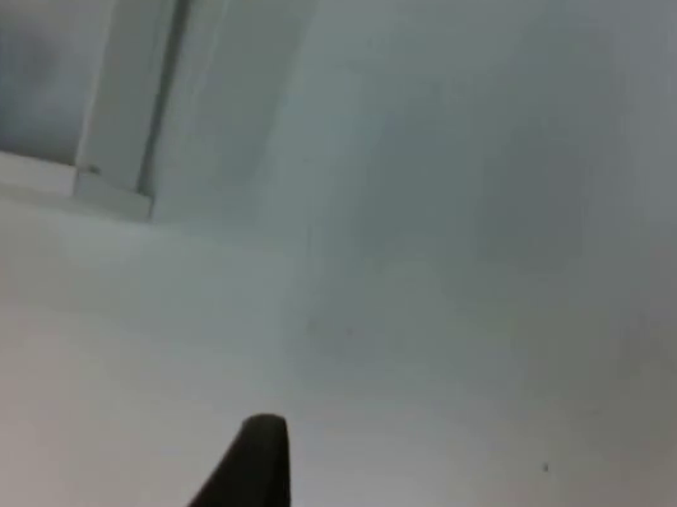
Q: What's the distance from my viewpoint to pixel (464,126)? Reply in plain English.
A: Estimated at 13.9 in.
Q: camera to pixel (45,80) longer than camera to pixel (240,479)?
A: Yes.
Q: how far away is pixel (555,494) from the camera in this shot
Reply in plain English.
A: About 12.5 in.
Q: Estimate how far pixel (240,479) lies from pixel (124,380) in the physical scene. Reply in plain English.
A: It comes to 10.5 in.
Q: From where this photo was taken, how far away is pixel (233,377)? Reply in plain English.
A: Close to 13.3 in.
